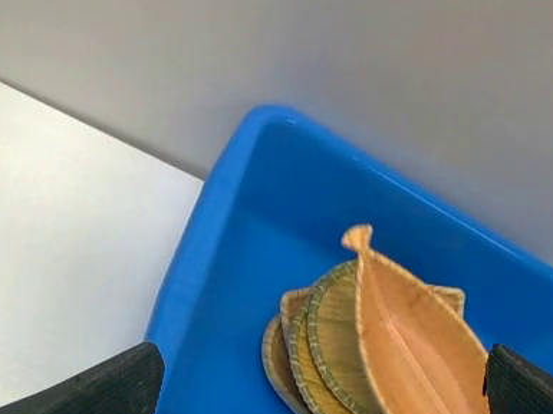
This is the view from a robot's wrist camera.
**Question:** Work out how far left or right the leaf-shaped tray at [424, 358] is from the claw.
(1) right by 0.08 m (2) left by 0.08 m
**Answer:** (1)

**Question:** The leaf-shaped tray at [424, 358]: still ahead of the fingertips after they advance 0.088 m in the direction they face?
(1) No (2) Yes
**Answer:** (2)

